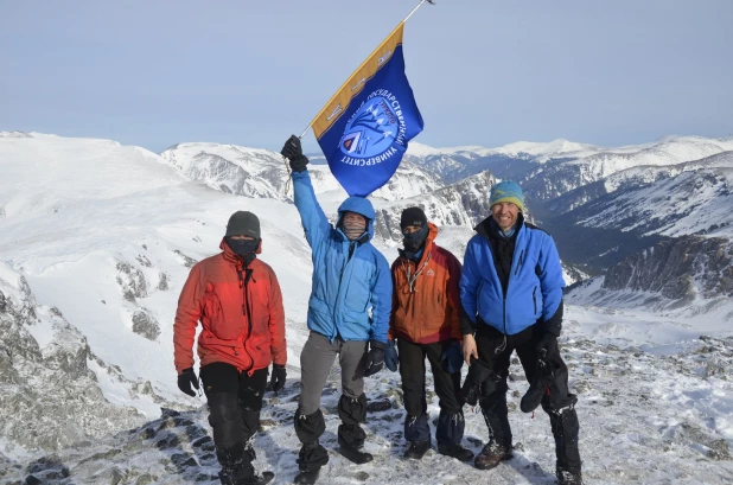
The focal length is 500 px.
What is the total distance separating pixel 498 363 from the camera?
6887 mm

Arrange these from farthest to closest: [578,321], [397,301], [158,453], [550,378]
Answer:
[578,321] → [158,453] → [397,301] → [550,378]

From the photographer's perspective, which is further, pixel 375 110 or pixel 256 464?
pixel 375 110

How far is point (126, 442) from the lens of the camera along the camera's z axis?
1012 cm

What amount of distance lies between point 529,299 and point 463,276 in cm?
93

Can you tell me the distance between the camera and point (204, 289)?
249 inches

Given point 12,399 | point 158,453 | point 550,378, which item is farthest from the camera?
point 12,399

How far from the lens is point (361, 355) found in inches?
281

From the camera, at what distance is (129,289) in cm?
4297

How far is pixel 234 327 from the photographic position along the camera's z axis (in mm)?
6355

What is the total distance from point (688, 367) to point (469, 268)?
38.4 ft

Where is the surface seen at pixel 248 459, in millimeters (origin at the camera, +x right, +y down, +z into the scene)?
(-1562, 2873, 6652)

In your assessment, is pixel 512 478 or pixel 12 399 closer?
pixel 512 478

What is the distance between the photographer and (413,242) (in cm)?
707

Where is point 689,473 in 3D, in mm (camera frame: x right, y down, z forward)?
(4556, 3261, 7086)

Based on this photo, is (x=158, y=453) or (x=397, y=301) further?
(x=158, y=453)

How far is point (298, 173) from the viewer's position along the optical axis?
7.55m

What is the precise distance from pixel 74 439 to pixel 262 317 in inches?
512

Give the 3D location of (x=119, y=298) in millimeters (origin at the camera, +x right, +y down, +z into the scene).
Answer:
(-19788, 4461, 40219)

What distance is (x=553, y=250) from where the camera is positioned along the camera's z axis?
20.9 ft

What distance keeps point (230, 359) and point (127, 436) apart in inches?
239

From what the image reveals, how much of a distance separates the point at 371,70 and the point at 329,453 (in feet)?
24.0

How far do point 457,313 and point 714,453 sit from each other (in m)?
4.71
